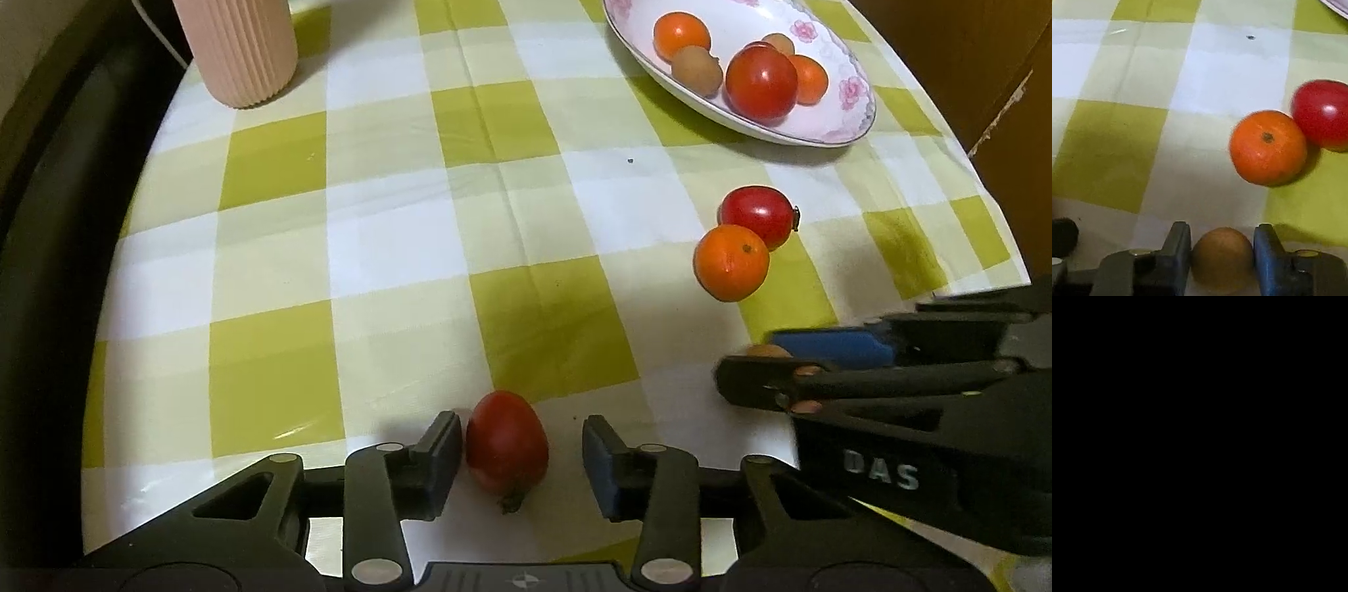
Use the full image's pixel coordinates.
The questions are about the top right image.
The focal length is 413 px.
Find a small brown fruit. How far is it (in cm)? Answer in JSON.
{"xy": [1222, 260], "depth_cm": 13.4}
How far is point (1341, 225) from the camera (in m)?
0.168
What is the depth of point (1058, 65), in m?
0.233
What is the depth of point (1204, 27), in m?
0.227
